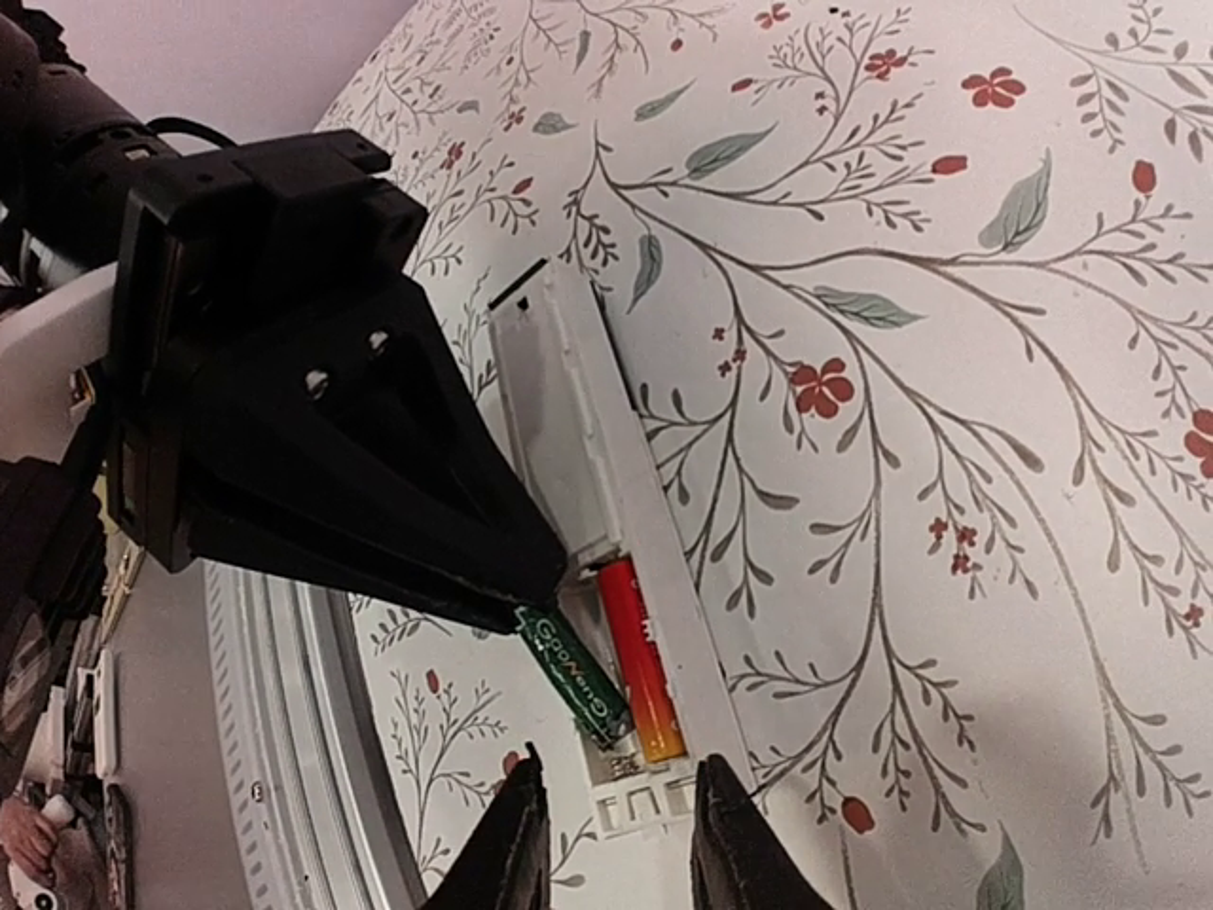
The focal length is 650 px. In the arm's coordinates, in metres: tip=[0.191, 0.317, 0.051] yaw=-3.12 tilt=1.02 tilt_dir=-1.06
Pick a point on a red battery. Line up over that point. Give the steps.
Red battery: at (620, 596)
Where the gripper would land: (744, 758)
Offset right in the image ≈ -0.015 m
Offset up in the image ≈ 0.035 m
Image right, in the arm's axes = (cos(yaw), sin(yaw)) = (cos(-3.12), sin(-3.12)) = (-1.000, -0.022)
Image up, in the arm's axes = (-sin(yaw), cos(yaw)) = (0.022, -1.000)
Move = offset right * image right + offset up * image up = -0.015 * (-1.000, -0.022) + 0.035 * (0.022, -1.000) = (0.016, -0.035) m
New position = tip + move = (0.191, 0.317) + (0.016, -0.035) = (0.207, 0.282) m
Distance to move = sqrt(0.016^2 + (-0.035)^2) = 0.038 m
Lined up to begin with (within 0.02 m)? 0.038 >= 0.02, so no
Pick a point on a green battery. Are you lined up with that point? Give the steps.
Green battery: at (579, 677)
Where the gripper would land: (744, 758)
Offset right in the image ≈ -0.023 m
Offset up in the image ≈ 0.018 m
Image right, in the arm's axes = (cos(yaw), sin(yaw)) = (cos(-3.12), sin(-3.12)) = (-1.000, -0.022)
Image up, in the arm's axes = (-sin(yaw), cos(yaw)) = (0.022, -1.000)
Move = offset right * image right + offset up * image up = -0.023 * (-1.000, -0.022) + 0.018 * (0.022, -1.000) = (0.023, -0.017) m
New position = tip + move = (0.191, 0.317) + (0.023, -0.017) = (0.214, 0.300) m
Distance to move = sqrt(0.023^2 + (-0.017)^2) = 0.029 m
Lined up (within 0.02 m)? 0.029 >= 0.02, so no
